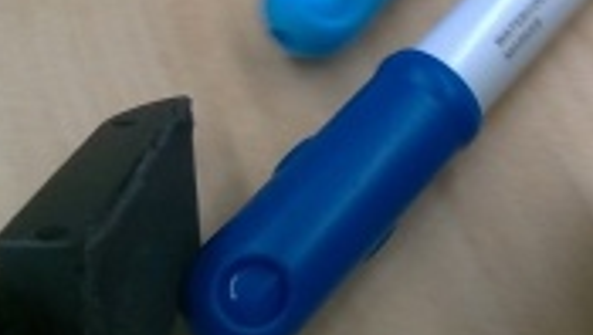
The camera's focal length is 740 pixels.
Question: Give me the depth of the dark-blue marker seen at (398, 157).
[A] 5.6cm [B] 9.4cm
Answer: [B] 9.4cm

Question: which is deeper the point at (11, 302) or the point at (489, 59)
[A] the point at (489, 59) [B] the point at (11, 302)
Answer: [A] the point at (489, 59)

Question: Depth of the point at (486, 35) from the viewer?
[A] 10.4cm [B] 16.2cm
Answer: [A] 10.4cm

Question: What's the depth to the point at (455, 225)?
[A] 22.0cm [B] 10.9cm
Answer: [B] 10.9cm

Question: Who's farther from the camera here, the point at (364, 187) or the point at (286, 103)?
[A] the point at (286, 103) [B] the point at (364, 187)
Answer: [A] the point at (286, 103)

